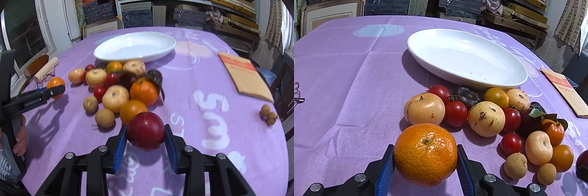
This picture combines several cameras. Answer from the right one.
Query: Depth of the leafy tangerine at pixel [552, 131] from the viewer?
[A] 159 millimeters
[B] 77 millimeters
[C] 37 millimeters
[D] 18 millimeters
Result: [A]
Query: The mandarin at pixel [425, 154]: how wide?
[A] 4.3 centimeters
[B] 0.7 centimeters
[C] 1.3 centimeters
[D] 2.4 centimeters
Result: [A]
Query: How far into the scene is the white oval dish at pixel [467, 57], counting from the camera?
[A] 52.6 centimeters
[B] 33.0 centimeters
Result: [B]
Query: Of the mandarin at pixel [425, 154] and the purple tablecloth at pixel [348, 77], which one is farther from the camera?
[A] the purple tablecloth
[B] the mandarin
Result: [A]
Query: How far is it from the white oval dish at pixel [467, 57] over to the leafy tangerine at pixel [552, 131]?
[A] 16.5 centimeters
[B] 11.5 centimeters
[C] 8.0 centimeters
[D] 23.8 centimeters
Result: [D]
